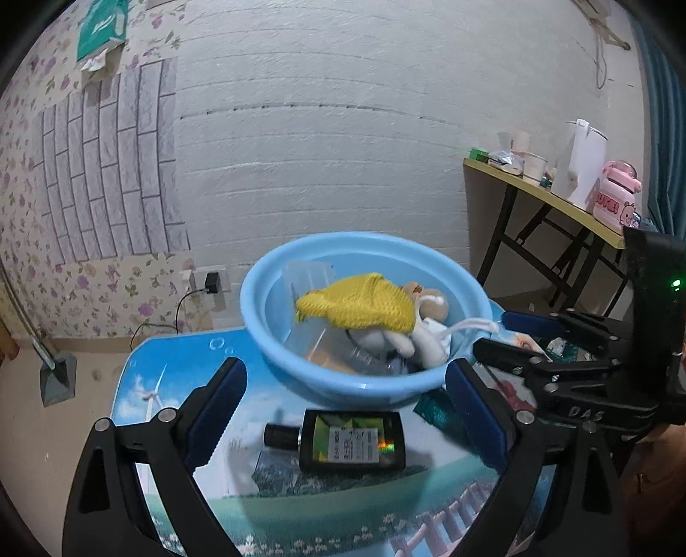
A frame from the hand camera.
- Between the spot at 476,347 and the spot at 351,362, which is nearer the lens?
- The spot at 476,347
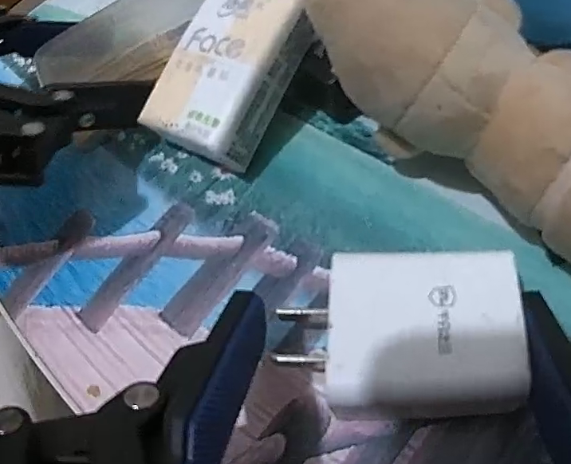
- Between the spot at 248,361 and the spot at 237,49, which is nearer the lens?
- The spot at 248,361
